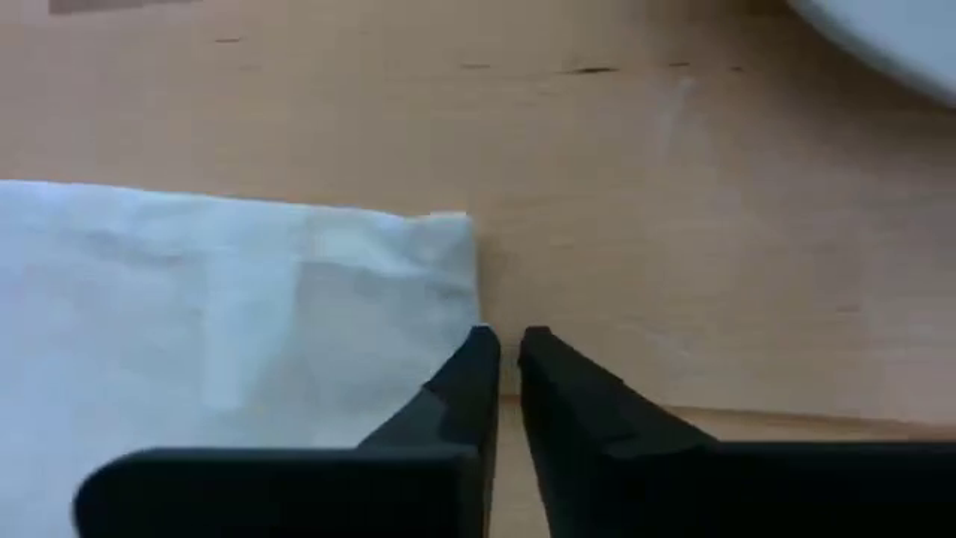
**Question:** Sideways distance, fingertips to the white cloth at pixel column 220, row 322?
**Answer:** About 78 millimeters left.

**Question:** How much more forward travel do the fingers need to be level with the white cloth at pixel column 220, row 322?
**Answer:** It's 18 millimeters.

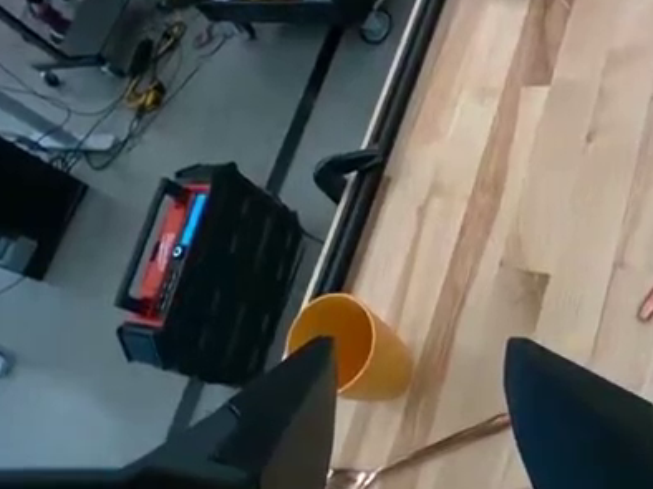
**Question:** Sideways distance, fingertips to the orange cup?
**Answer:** About 10 millimeters left.

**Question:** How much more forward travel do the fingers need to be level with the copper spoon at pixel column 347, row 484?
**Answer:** It's 277 millimeters.

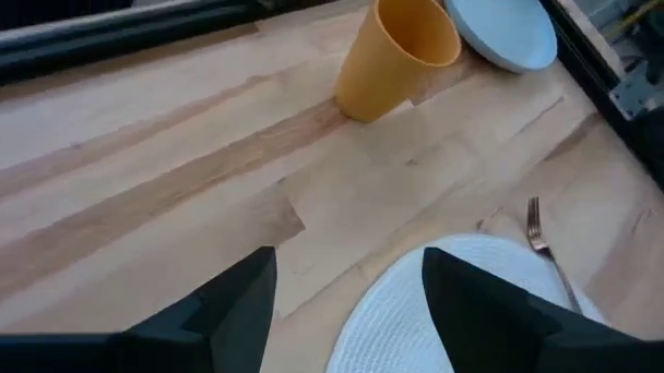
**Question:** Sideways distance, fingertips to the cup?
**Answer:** About 38 millimeters right.

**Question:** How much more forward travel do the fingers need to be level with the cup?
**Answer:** It's 202 millimeters.

